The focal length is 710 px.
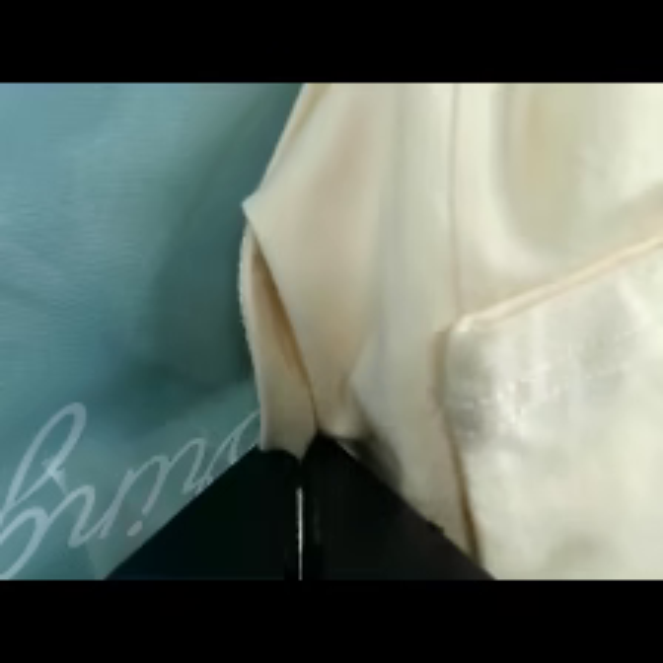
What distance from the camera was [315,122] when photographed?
0.147 m

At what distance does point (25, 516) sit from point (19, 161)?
7.4 centimetres

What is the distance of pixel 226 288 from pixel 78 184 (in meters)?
0.041

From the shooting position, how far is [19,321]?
135 millimetres

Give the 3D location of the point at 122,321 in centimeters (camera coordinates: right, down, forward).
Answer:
(-3.9, -0.5, 14.8)

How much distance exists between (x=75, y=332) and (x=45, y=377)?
0.011 metres

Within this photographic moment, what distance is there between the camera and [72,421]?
0.150m

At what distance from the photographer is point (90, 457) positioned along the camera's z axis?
0.156m

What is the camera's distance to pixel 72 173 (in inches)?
5.18

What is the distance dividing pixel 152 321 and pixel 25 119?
4.8 cm

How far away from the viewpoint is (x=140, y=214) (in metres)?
0.144

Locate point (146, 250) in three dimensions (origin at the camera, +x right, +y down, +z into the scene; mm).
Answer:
(-33, -19, 146)

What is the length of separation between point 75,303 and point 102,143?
0.031m

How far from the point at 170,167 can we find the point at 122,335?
3.6 centimetres

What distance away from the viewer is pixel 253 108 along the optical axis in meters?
0.152

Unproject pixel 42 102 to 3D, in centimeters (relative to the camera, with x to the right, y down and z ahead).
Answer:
(-4.6, -4.2, 12.3)

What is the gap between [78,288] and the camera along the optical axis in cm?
14.0

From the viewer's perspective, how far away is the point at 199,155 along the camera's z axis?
14.8 centimetres
